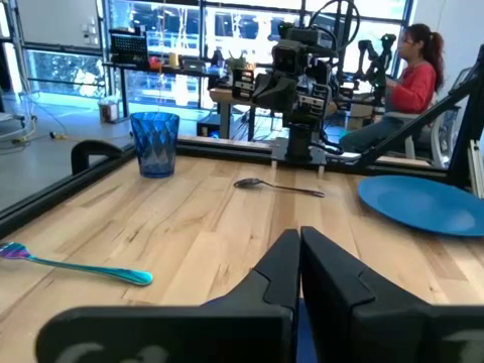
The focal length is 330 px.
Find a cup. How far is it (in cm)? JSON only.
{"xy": [155, 125], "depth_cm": 58.3}
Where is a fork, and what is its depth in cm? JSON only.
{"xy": [12, 251], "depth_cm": 35.1}
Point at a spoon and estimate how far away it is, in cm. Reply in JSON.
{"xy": [249, 182], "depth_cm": 64.0}
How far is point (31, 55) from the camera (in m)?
4.31
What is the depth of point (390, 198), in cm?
62.9
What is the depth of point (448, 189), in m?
0.66
